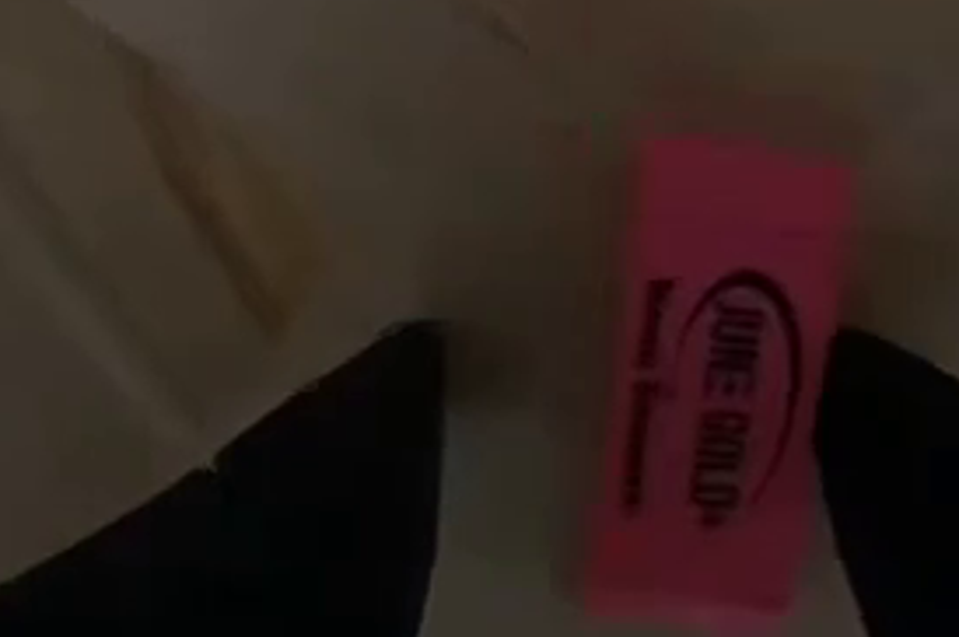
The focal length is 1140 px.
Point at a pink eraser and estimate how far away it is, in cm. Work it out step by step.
Position in the image: (712, 379)
Edge pixels: (687, 619), (753, 141)
Apparent size = sqrt((753 - 687)^2 + (619 - 141)^2) = 483 px
True size: about 4.8 cm
Distance = focal length * true size / apparent size = 1140 * 4.8 / 483 = 11.3 cm
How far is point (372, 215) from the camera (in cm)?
10.9
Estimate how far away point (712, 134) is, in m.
0.107
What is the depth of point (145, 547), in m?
0.062
